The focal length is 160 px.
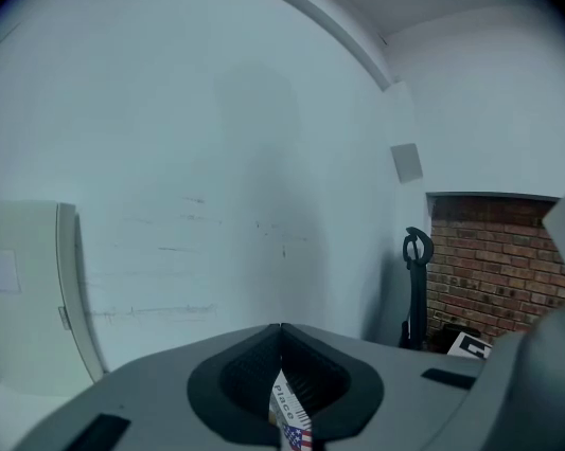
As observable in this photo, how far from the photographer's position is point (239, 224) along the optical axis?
31.7 cm

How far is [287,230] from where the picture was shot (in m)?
0.387

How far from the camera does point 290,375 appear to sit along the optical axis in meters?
0.079

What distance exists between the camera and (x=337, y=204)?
502 millimetres

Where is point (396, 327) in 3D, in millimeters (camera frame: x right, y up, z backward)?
(756, -645, -789)

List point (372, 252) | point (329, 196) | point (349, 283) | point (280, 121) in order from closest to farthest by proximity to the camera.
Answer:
1. point (280, 121)
2. point (329, 196)
3. point (349, 283)
4. point (372, 252)

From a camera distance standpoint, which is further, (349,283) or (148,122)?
(349,283)

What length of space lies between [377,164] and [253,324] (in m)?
0.837

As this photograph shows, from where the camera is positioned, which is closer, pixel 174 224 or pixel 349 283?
pixel 174 224

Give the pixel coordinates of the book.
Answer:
[292,428]

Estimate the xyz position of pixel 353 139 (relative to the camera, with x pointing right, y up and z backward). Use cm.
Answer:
(27.8, 34.6, -57.7)

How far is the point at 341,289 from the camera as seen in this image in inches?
20.73

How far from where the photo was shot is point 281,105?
1.253 ft

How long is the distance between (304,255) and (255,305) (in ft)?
0.587

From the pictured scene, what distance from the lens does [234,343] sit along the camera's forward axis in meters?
0.071

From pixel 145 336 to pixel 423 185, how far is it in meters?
1.340

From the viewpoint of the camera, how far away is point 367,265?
0.636 meters

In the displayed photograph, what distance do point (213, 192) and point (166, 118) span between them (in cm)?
17.3
